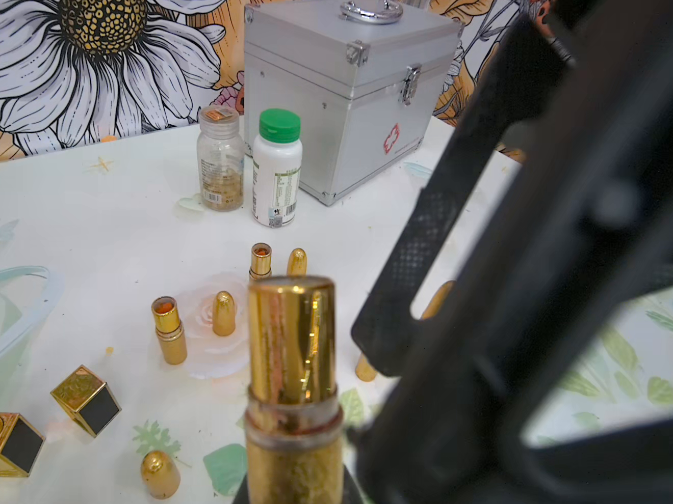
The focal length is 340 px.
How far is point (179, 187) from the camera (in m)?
0.43
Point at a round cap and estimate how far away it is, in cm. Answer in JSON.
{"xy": [277, 120], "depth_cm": 32.9}
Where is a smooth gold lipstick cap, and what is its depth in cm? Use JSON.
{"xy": [223, 307], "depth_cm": 27.7}
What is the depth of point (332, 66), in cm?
34.2
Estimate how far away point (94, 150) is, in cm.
45.6
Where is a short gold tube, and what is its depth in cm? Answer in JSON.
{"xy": [165, 305], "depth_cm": 23.9}
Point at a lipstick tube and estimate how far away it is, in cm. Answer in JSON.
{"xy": [277, 389], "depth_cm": 6.0}
